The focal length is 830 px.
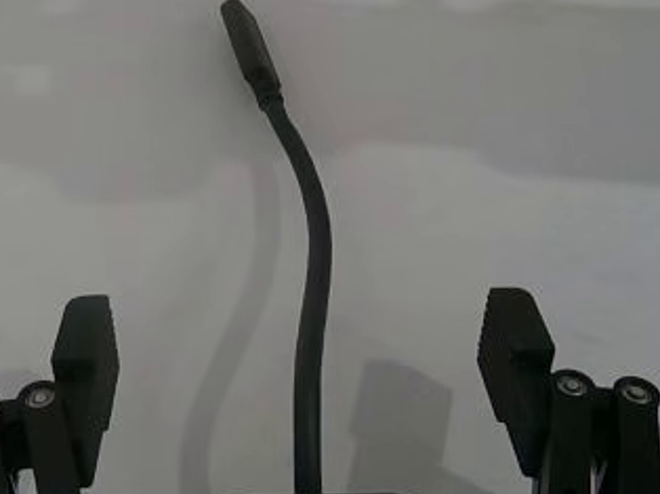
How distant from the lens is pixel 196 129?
10.00 inches

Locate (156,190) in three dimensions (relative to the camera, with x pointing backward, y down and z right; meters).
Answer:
(-0.242, -0.017, -0.051)

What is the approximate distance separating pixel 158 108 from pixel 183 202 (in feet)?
0.12

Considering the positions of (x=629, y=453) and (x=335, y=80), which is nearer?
(x=629, y=453)

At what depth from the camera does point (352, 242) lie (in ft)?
0.75

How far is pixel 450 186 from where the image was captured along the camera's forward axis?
23.9 cm

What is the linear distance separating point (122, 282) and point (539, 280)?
11.2cm

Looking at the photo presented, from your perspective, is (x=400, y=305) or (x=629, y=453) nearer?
(x=629, y=453)

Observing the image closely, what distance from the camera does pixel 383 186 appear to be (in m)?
0.24

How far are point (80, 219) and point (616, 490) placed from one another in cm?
16.3

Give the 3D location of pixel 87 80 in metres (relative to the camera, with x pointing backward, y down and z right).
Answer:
(-0.262, -0.053, -0.078)

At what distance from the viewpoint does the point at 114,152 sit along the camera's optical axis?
0.816 feet

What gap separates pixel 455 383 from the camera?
21.0 centimetres

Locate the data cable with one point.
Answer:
(312, 265)

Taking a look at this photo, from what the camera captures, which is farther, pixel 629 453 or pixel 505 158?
pixel 505 158

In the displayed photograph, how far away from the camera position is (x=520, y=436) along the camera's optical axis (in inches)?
6.17

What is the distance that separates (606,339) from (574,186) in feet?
0.16

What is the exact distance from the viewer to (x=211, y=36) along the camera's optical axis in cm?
27.4
